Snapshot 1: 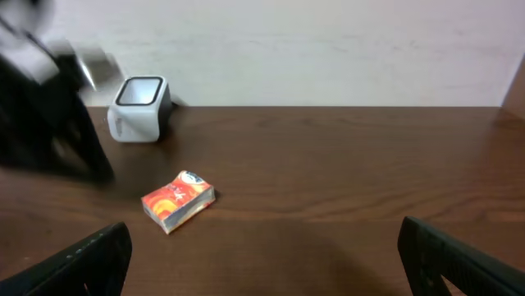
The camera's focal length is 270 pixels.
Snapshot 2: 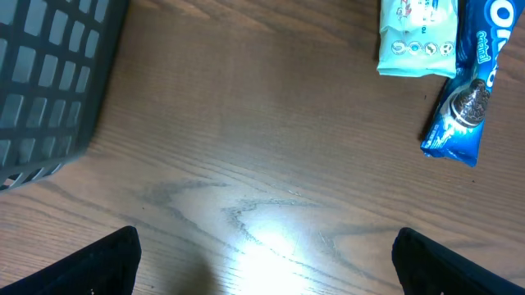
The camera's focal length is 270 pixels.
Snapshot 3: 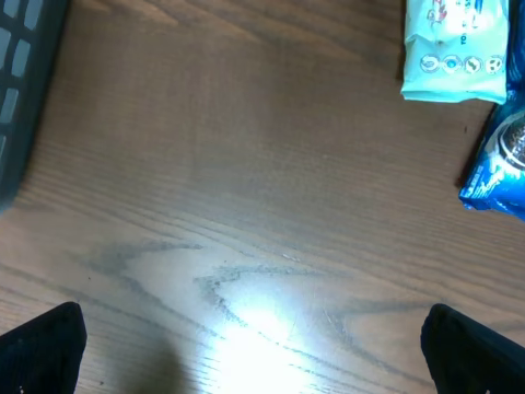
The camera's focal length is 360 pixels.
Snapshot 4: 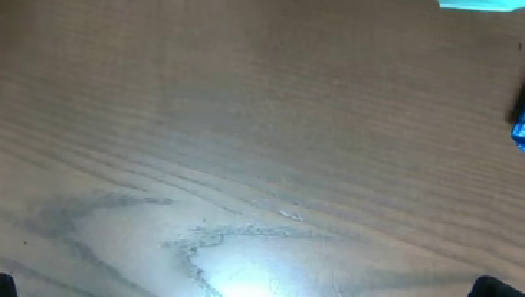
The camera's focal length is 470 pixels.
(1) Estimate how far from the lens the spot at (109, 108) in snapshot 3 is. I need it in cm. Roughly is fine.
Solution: Depth: 30 cm.
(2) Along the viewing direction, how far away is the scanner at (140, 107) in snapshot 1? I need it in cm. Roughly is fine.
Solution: Roughly 44 cm from the viewpoint.
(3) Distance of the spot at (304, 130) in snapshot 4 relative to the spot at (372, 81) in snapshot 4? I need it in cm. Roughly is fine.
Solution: Somewhere around 5 cm.
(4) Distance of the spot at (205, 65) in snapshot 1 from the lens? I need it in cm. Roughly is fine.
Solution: The depth is 56 cm.
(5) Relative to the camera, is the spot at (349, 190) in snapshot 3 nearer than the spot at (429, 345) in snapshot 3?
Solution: no
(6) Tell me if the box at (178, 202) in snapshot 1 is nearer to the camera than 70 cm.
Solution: yes
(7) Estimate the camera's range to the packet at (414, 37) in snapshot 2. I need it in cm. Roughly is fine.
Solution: 26 cm.
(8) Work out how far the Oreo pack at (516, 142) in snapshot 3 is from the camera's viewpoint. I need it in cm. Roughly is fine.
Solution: Somewhere near 26 cm.
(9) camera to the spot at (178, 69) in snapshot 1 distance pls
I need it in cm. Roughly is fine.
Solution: 56 cm from the camera.
